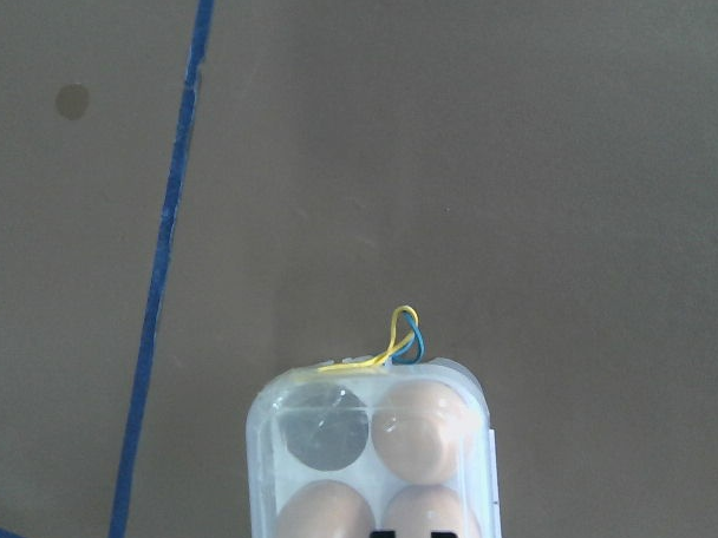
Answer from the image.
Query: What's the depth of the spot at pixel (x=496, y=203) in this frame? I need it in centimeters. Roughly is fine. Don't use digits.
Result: Twenty-six centimetres
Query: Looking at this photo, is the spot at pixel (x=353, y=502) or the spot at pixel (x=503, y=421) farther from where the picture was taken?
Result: The spot at pixel (x=503, y=421)
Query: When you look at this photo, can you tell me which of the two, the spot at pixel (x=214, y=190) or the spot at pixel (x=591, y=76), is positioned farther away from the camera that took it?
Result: The spot at pixel (x=214, y=190)
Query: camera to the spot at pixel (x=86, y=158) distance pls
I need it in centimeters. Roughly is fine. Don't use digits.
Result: Thirty-two centimetres
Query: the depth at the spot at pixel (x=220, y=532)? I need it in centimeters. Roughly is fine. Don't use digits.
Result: Thirty centimetres
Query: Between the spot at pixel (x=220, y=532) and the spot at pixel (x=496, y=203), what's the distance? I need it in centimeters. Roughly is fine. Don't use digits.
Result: Twenty-three centimetres
